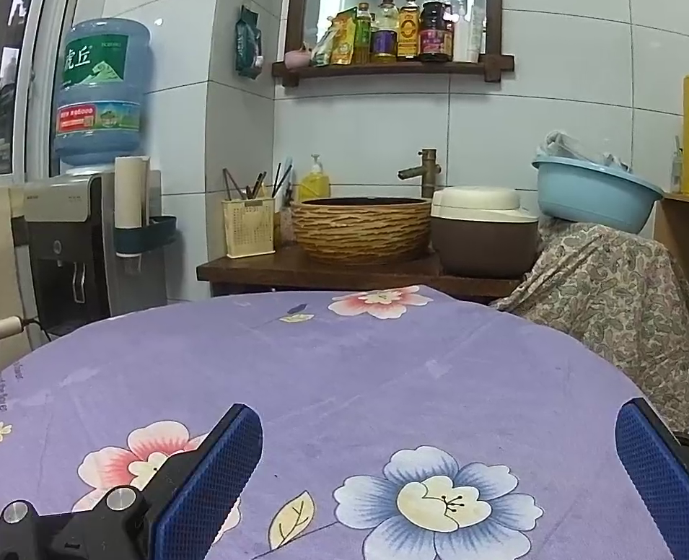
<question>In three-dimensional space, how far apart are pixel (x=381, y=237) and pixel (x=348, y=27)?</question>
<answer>711 mm</answer>
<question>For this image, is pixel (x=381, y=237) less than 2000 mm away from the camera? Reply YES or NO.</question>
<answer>YES</answer>
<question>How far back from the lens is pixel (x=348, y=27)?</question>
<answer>1204 mm</answer>
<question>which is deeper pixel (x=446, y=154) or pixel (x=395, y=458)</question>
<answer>Pixel (x=446, y=154)</answer>
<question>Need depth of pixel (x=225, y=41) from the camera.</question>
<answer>1078 mm</answer>
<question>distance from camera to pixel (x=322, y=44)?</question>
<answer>1250 mm</answer>
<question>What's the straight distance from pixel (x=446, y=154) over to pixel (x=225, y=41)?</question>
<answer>743 mm</answer>
